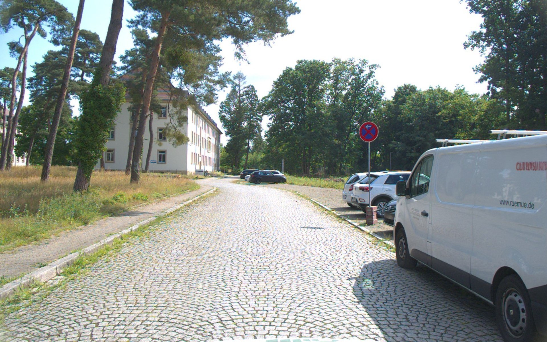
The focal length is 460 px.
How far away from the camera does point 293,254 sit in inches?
335

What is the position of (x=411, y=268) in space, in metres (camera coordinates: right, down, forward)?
(2.22, 1.59, 7.63)

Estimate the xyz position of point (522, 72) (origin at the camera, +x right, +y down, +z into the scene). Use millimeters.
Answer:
(31936, -11975, 60186)

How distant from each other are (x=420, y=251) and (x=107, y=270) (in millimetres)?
4820

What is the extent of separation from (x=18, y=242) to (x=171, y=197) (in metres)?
15.0

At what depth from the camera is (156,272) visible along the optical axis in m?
7.01

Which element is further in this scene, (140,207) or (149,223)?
(140,207)

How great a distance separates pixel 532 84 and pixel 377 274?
64.3 meters

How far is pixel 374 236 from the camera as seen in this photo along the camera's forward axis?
38.4 feet

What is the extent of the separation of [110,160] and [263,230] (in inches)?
2735

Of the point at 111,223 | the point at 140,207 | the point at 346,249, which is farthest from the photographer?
the point at 140,207

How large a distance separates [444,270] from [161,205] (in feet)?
48.2

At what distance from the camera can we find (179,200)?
2174 cm

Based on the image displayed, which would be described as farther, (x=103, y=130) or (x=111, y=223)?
(x=103, y=130)

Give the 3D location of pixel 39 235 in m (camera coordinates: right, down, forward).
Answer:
(-4.90, 1.32, 9.43)

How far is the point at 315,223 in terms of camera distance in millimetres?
13838

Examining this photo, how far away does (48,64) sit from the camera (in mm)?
58026

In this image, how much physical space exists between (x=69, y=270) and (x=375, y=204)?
36.0 feet

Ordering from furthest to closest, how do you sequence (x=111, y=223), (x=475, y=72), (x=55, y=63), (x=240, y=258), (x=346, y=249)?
(x=475, y=72) > (x=55, y=63) > (x=111, y=223) > (x=346, y=249) > (x=240, y=258)

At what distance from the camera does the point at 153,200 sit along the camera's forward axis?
20.2 metres

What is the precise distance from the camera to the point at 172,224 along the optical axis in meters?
13.1

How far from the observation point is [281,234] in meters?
11.0

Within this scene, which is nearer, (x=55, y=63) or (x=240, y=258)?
(x=240, y=258)
